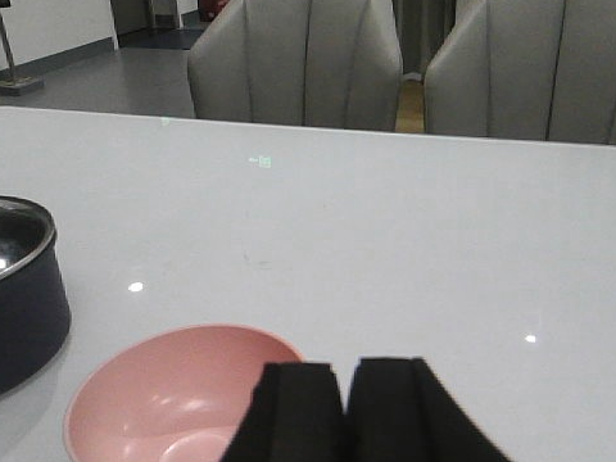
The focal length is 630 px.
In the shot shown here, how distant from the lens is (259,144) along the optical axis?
905 millimetres

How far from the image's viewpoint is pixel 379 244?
24.57 inches

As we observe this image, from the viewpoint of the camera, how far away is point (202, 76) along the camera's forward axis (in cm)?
138.5

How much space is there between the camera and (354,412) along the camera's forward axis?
96 mm

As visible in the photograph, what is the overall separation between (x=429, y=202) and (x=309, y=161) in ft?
0.64

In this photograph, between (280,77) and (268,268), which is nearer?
(268,268)

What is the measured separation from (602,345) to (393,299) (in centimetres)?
16.5

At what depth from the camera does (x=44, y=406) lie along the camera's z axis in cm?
44.0

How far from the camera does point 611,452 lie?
1.243 feet

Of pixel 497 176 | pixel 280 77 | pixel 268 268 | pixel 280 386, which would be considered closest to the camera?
pixel 280 386

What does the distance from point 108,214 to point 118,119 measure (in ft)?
1.20

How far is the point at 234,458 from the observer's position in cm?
8.3

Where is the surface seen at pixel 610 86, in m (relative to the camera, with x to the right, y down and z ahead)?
(0.567, -0.271, 1.177)

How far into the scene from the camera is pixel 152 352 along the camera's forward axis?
0.41m

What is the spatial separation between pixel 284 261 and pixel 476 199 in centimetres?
24.5

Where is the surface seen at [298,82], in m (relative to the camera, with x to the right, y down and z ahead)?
(-0.021, -0.336, 1.437)

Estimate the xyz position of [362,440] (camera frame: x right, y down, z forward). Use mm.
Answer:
(8, 30, 89)

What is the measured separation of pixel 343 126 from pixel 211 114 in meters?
0.29

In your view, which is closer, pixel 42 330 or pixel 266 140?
pixel 42 330

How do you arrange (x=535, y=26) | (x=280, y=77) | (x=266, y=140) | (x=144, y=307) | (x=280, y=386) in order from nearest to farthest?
(x=280, y=386)
(x=144, y=307)
(x=266, y=140)
(x=535, y=26)
(x=280, y=77)

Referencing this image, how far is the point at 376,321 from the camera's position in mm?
511

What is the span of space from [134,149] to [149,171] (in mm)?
95

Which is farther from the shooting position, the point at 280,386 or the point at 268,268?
the point at 268,268
